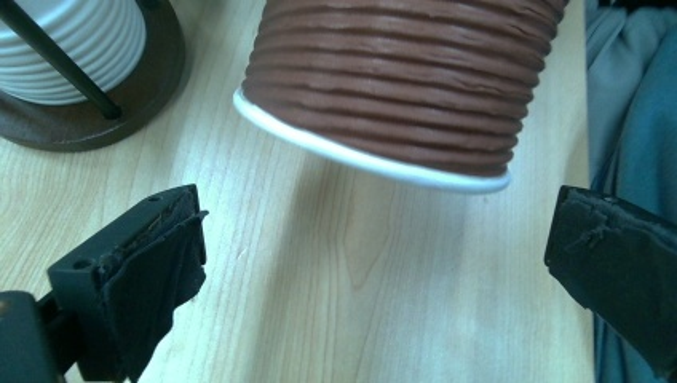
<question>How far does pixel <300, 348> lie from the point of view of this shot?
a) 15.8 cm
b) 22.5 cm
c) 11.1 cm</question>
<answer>a)</answer>
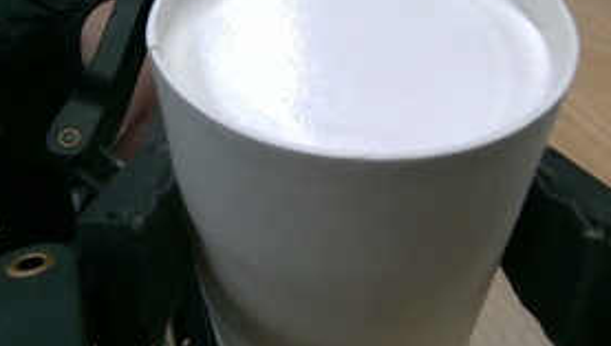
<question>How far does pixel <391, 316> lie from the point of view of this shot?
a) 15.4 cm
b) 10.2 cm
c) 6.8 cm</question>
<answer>c)</answer>
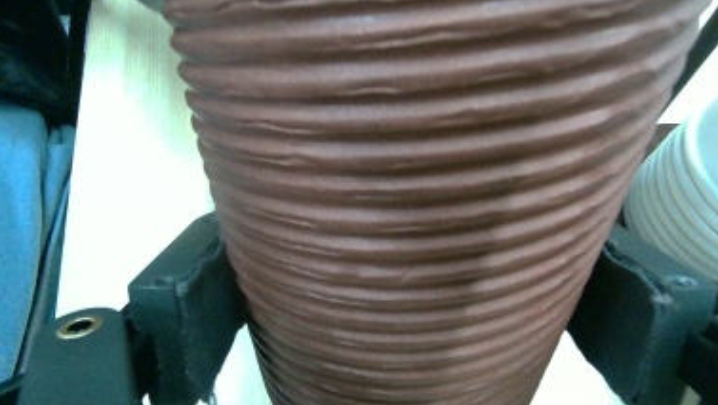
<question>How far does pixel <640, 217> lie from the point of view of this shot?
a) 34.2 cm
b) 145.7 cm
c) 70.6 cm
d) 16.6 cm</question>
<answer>d)</answer>
